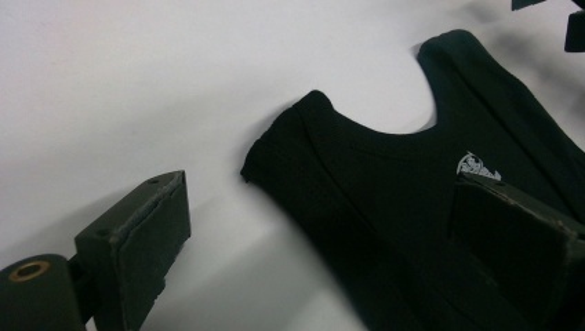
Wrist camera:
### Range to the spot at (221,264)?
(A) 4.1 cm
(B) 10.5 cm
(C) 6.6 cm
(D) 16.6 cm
B

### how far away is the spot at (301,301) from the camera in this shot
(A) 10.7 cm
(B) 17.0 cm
A

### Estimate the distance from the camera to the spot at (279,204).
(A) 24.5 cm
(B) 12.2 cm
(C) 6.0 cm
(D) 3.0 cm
B

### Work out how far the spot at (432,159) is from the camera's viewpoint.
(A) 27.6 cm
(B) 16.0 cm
B

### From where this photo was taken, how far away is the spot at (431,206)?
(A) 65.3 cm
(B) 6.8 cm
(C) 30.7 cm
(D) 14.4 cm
D

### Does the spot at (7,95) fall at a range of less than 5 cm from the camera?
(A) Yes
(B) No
B

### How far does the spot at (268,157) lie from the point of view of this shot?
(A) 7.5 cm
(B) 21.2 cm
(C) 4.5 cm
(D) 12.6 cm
D

